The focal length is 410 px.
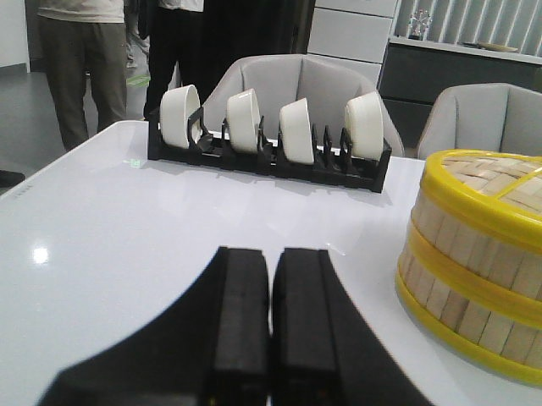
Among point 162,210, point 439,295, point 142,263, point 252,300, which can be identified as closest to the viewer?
point 252,300

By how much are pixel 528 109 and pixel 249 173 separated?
0.77 m

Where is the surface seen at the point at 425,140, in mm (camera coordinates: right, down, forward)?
(360, -102, 977)

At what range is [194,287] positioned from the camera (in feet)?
0.31

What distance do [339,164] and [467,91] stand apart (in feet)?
1.68

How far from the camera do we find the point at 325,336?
0.08 metres

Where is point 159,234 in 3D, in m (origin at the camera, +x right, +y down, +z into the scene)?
(-0.133, 0.060, 0.493)

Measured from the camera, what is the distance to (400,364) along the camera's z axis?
355 mm

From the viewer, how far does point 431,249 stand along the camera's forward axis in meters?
0.39

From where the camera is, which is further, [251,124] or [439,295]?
[251,124]

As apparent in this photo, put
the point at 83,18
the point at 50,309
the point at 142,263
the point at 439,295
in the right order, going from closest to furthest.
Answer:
the point at 50,309, the point at 439,295, the point at 142,263, the point at 83,18

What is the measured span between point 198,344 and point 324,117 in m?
0.97

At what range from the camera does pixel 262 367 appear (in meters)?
0.07

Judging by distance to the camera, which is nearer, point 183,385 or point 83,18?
point 183,385

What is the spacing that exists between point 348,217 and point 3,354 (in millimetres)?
433

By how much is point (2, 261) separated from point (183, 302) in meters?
0.41

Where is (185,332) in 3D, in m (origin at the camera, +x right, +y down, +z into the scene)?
(-0.016, 0.027, 0.076)

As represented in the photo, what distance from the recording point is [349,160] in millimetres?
723

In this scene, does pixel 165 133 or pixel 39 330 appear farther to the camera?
pixel 165 133

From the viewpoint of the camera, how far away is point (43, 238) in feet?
1.49

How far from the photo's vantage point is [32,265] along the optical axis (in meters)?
0.41

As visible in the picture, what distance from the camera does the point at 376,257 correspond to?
51.0 centimetres

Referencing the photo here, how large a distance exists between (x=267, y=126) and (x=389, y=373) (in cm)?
96.3
